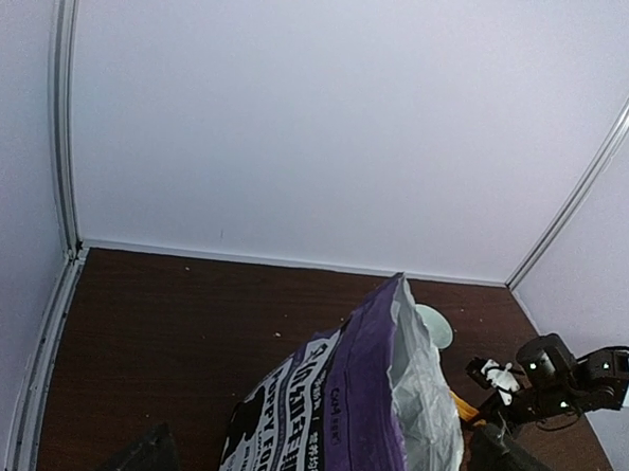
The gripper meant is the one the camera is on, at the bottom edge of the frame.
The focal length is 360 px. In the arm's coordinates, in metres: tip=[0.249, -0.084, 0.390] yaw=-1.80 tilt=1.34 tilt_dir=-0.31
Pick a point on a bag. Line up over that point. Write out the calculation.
Bag: at (352, 426)
Spot straight below the gripper: below the picture
Offset right in the picture ≈ 0.047 m
Offset up in the picture ≈ 0.056 m
Picture right, in the arm's axes = (cos(yaw), sin(yaw)) = (cos(-1.80), sin(-1.80)) = (-0.227, -0.974)
Picture up, in the arm's axes = (-sin(yaw), cos(yaw)) = (0.974, -0.227)
Move = offset right × picture right + offset up × picture up = 0.047 × (-0.227, -0.974) + 0.056 × (0.974, -0.227) = (0.044, -0.058) m
Target = tip + move = (0.249, -0.084) + (0.044, -0.058) = (0.293, -0.142) m
Distance to move = √(0.044² + (-0.058)²) = 0.073 m
Already lined up (within 0.02 m)? 0.073 ≥ 0.02, so no
